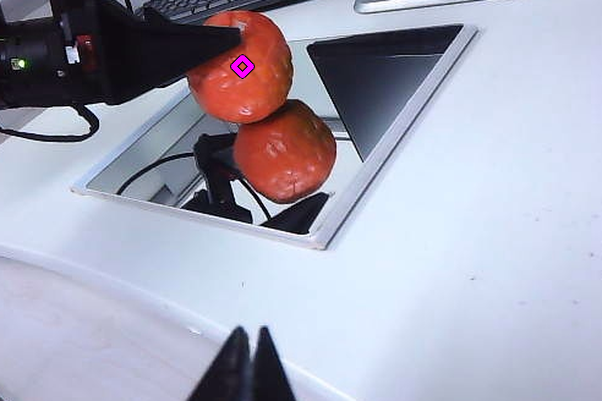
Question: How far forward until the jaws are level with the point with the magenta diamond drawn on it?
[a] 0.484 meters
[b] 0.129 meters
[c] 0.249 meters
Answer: [c] 0.249 meters

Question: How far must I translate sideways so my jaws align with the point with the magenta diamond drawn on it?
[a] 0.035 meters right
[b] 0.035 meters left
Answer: [b] 0.035 meters left

